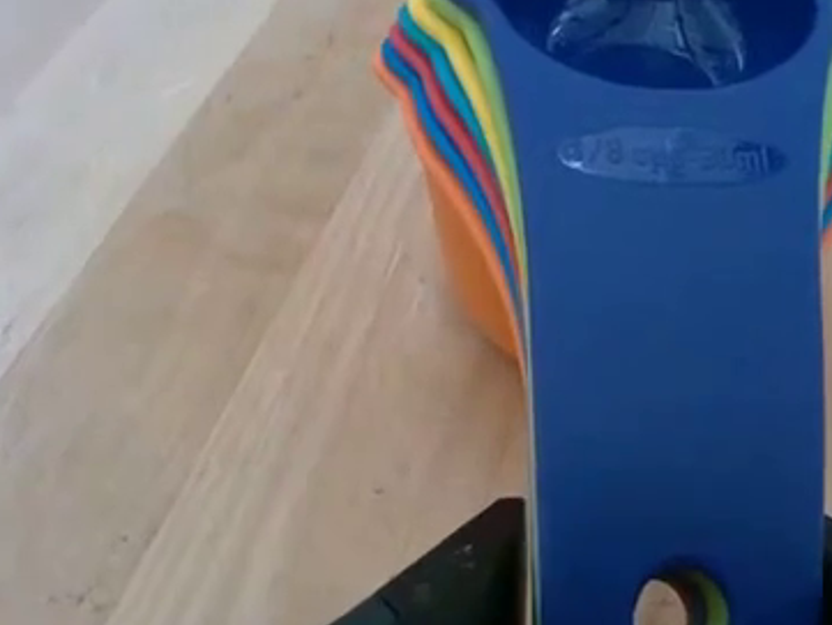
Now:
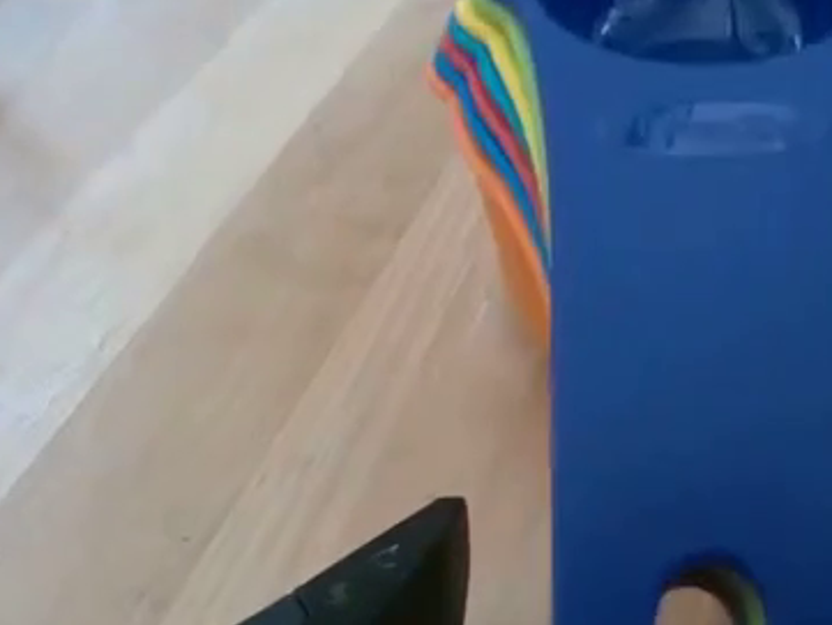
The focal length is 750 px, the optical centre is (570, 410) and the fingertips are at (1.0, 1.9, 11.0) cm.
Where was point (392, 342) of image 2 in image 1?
[328, 328]
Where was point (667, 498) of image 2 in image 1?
[650, 512]
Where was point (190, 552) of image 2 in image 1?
[130, 552]
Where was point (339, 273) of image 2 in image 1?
[265, 255]
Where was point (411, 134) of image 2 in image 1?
[331, 108]
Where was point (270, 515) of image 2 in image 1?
[214, 509]
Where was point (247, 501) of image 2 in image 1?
[188, 496]
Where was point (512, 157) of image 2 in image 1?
[472, 163]
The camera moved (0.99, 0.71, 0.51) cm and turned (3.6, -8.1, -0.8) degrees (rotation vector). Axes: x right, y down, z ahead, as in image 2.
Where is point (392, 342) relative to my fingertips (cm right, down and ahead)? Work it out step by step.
Match in image 1: (328, 328)
Lens distortion: small
With the camera's turn undone = (328, 328) rotated by (-3.6, 8.1, 0.8) degrees = (442, 375)
Parallax in x = 442 - 392 = 50 px
Pixels from centre = 442 - 570 = -128 px
Depth = (focal length * move right - pixels from centre * move ahead) / parallax = (750 * 0.99 - (-128) * 0.51) / 50 = (742.5 - (-65.28)) / 50 = 807.78 / 50 = 16.2 cm
Right of the camera = (x - centre x) * depth / focal length = (392 - 570) * 16.2 / 750 = -3.8 cm
Down from the camera = (y - centre y) * depth / focal length = (342 - 410) * 16.2 / 750 = -1.5 cm
Offset = (right, down, depth) - fingertips = (-3.8, -1.5, 16.2) - (1.0, 1.9, 11.0) = (-4.8, -3.4, 5.2) cm
Is that point where the fingertips would close? no
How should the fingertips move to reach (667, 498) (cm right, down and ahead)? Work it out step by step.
Match in image 1: (650, 512)
Lens distortion: small
With the camera's turn undone = (650, 512) rotated by (-3.6, 8.1, 0.8) degrees = (759, 566)
Parallax in x = 759 - 667 = 92 px
Pixels from centre = 759 - 570 = 189 px
Depth = (focal length * move right - pixels from centre * move ahead) / parallax = (750 * 0.99 - 189 * 0.51) / 92 = (742.5 - 96.39) / 92 = 646.11 / 92 = 7.0 cm
Right of the camera = (x - centre x) * depth / focal length = (667 - 570) * 7.0 / 750 = 0.9 cm
Down from the camera = (y - centre y) * depth / focal length = (498 - 410) * 7.0 / 750 = 0.8 cm
Offset = (right, down, depth) - fingertips = (0.9, 0.8, 7.0) - (1.0, 1.9, 11.0) = (-0.1, -1.1, -4.0) cm
Is that point where the fingertips would close? no
